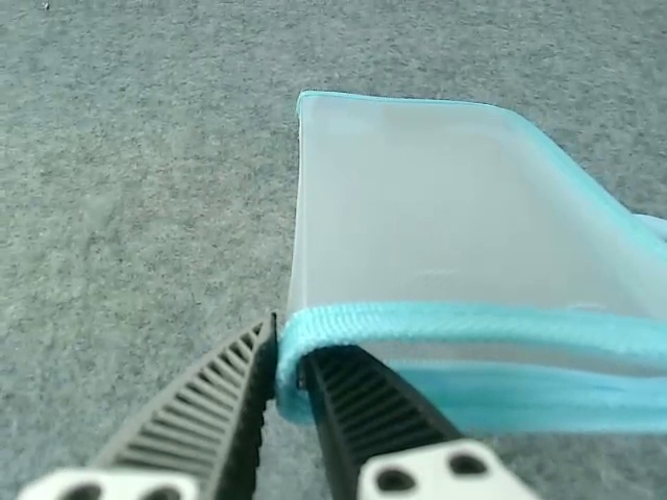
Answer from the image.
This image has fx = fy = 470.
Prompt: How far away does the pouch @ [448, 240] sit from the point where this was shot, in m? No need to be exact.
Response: Around 0.22 meters.

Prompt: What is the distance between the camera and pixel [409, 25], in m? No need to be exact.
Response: Approximately 0.35 meters.

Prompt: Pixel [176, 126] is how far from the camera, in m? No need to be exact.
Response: The depth is 0.29 meters.

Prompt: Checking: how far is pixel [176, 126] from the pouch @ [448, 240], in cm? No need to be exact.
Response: roughly 18 centimeters

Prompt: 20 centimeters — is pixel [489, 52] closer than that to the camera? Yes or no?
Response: No.

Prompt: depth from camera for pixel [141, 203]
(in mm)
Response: It's about 257 millimeters away.

